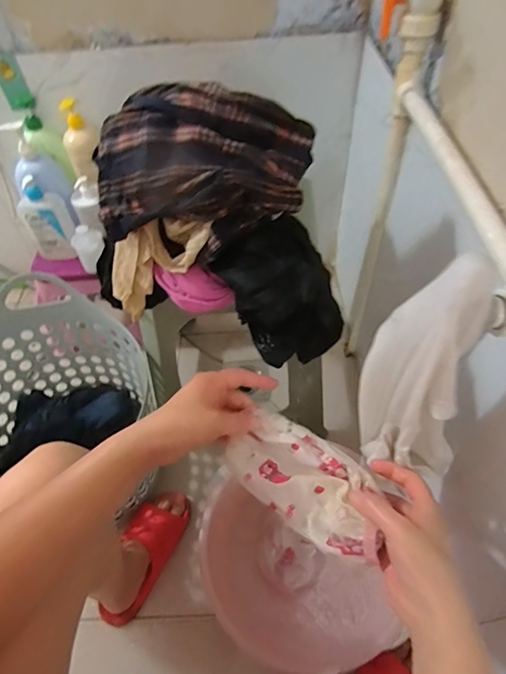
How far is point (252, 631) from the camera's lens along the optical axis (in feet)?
2.500

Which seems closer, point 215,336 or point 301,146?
point 301,146

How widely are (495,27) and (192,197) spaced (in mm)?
370

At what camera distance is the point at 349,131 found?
3.352 feet

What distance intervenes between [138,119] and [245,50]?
1.925 ft

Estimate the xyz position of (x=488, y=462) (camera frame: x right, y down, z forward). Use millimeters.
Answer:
(261, 139, 473)

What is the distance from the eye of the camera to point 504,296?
1.152 feet

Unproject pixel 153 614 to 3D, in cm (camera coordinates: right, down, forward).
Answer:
(-18.7, 51.9, 79.2)

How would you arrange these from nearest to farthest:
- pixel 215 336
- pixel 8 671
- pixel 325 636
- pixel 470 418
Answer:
pixel 8 671 → pixel 470 418 → pixel 325 636 → pixel 215 336

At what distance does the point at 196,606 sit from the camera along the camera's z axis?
0.794 m

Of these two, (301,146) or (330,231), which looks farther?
(330,231)

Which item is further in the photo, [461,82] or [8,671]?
[461,82]

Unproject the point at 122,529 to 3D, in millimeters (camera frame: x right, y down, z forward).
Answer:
(-258, 380, 839)

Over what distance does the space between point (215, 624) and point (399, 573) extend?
580mm

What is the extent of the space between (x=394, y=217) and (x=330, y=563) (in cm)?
66.8

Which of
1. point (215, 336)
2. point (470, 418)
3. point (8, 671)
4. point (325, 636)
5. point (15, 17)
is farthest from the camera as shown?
point (215, 336)

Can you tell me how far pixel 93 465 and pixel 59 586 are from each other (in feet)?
0.452

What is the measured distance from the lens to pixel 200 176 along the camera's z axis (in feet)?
1.387

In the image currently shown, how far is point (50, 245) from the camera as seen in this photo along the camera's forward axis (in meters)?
0.978

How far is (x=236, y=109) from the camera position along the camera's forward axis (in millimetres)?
450

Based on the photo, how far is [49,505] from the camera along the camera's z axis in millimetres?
366

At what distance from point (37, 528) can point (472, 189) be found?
1.763ft

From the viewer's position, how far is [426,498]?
0.403 meters
